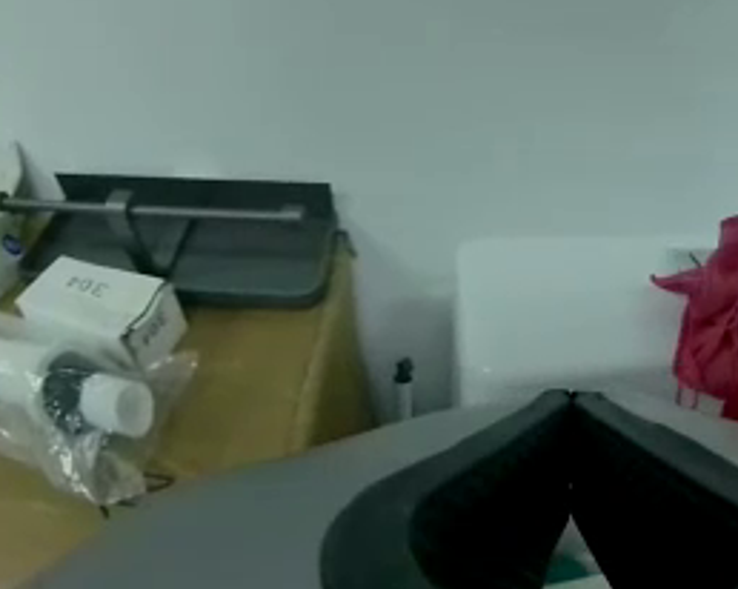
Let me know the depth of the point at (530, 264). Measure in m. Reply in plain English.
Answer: The camera is separated from the point at (530, 264) by 0.272 m.
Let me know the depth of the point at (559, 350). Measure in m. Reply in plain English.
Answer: The camera is separated from the point at (559, 350) by 0.219 m.
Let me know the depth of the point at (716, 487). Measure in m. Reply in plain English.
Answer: The camera is separated from the point at (716, 487) by 0.055 m.
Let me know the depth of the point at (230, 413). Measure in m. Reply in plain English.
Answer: The camera is separated from the point at (230, 413) by 0.308 m.
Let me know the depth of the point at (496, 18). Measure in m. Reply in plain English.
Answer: The camera is separated from the point at (496, 18) by 0.276 m.
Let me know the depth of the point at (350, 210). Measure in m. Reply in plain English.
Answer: The camera is separated from the point at (350, 210) by 0.413 m.
